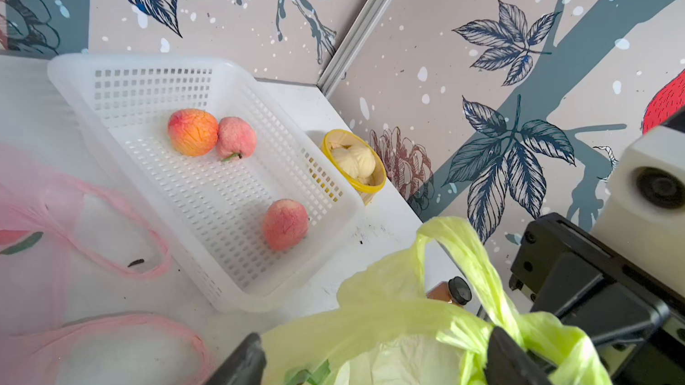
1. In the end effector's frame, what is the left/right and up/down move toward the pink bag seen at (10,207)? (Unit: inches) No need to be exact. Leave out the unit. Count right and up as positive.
-14, -3
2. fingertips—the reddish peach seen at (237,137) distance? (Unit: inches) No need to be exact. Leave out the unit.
18
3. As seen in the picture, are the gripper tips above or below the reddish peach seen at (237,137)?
below
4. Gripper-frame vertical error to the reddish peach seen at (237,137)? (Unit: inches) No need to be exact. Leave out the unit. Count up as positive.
-3
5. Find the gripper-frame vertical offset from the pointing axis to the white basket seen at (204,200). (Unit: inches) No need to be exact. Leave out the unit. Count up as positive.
-6
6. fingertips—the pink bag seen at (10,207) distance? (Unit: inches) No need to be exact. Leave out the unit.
16
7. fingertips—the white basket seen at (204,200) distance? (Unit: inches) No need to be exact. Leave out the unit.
17
